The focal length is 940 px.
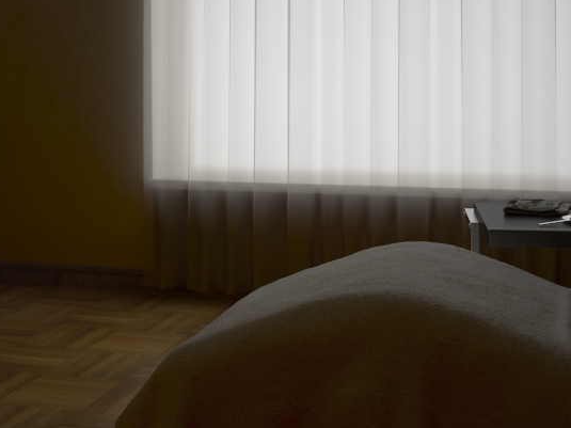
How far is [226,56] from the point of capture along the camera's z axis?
3.71 meters

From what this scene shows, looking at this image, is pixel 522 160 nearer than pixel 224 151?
Yes

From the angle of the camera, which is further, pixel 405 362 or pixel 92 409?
pixel 92 409

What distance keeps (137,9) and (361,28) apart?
98 centimetres

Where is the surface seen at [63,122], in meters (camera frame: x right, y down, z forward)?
(-0.96, -0.39, 4.03)

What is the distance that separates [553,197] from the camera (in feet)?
11.2

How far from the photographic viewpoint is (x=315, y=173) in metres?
3.69

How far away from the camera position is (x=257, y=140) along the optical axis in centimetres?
368

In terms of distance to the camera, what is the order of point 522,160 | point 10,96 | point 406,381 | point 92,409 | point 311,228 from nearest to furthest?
point 406,381, point 92,409, point 522,160, point 311,228, point 10,96

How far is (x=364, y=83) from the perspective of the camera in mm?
3574

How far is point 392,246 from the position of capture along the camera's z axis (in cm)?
226

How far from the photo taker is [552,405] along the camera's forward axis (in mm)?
1683

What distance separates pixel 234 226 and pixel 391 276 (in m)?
1.91

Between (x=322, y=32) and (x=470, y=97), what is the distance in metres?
0.61

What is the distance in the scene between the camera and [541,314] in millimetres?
1911

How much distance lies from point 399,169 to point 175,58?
101cm

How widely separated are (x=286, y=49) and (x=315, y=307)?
6.60 feet

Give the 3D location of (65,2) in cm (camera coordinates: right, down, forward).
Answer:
(-94, -90, 395)

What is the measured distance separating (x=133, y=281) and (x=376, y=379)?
2417mm

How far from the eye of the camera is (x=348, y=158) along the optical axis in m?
3.60

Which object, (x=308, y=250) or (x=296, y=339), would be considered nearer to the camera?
(x=296, y=339)

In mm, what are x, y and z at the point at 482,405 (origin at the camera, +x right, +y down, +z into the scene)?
(345, 329, 1720)

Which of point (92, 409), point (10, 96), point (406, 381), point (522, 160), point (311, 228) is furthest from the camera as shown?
point (10, 96)
